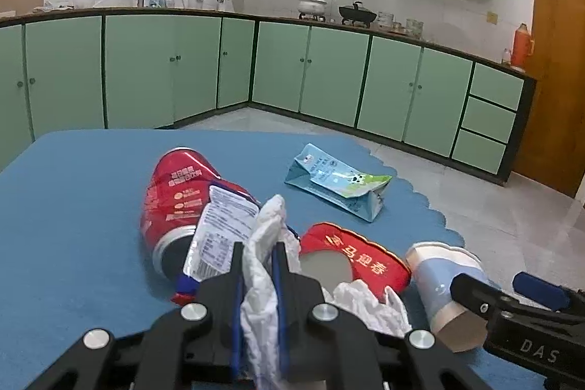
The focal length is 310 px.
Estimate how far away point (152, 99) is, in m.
1.758
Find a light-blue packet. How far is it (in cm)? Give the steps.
Pixel: (317, 172)
Endpoints: (292, 163), (382, 200)
Size in pixels = √((382 − 292)² + (200 − 163)²) = 97 px
True size ≈ 11.1 cm
Depth = focal length × true size / size in pixels = 310 × 11.1 / 97 = 35.5 cm
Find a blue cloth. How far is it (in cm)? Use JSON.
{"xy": [45, 260], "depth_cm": 21.3}
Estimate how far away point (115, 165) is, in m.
0.379
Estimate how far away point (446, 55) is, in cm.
166.7
